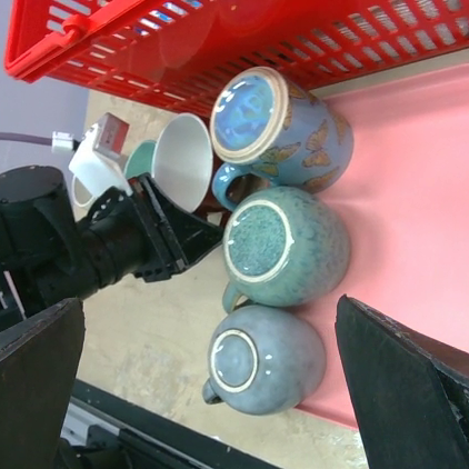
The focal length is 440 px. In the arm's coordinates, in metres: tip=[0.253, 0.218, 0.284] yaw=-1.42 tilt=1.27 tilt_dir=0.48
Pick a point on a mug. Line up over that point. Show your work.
Mug: at (278, 135)
Spot straight below the gripper: (462, 340)
Error right in the picture ≈ -0.076 m
Error up in the picture ≈ 0.154 m
Picture right, in the arm's axes = (cos(yaw), sin(yaw)) = (cos(-1.42), sin(-1.42)) = (0.150, -0.989)
Picture up, in the arm's axes = (-sin(yaw), cos(yaw)) = (0.989, 0.150)
Move = error right × picture right + error up × picture up = -0.076 × (0.150, -0.989) + 0.154 × (0.989, 0.150) = (0.141, 0.098) m
New position = tip + move = (0.253, 0.218) + (0.141, 0.098) = (0.394, 0.316) m
Distance to move = √(0.141² + 0.098²) = 0.172 m
Lined up before moving (within 0.02 m)? 0.172 ≥ 0.02, so no
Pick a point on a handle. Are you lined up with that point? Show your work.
Handle: at (209, 393)
Spot straight below the gripper: (462, 340)
Error right in the picture ≈ -0.201 m
Error up in the picture ≈ -0.045 m
Picture right, in the arm's axes = (cos(yaw), sin(yaw)) = (cos(-1.42), sin(-1.42)) = (0.150, -0.989)
Picture up, in the arm's axes = (-sin(yaw), cos(yaw)) = (0.989, 0.150)
Move = error right × picture right + error up × picture up = -0.201 × (0.150, -0.989) + (-0.045) × (0.989, 0.150) = (-0.075, 0.192) m
New position = tip + move = (0.253, 0.218) + (-0.075, 0.192) = (0.178, 0.410) m
Distance to move = √((-0.075)² + 0.192²) = 0.206 m
Lined up (within 0.02 m)? 0.206 ≥ 0.02, so no
